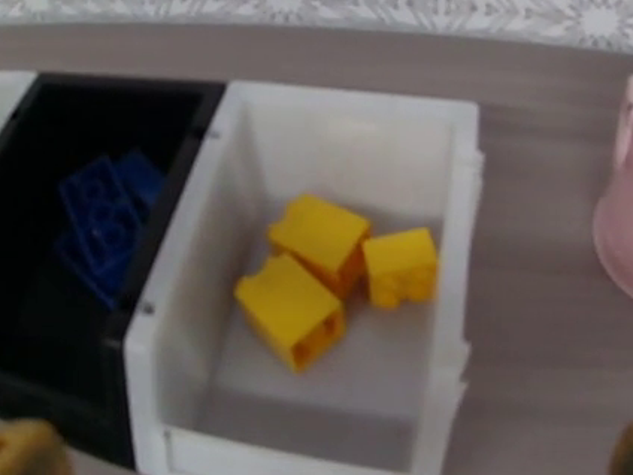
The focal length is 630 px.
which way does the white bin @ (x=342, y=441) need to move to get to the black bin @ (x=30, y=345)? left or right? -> left
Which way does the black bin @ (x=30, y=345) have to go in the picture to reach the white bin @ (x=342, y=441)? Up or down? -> down
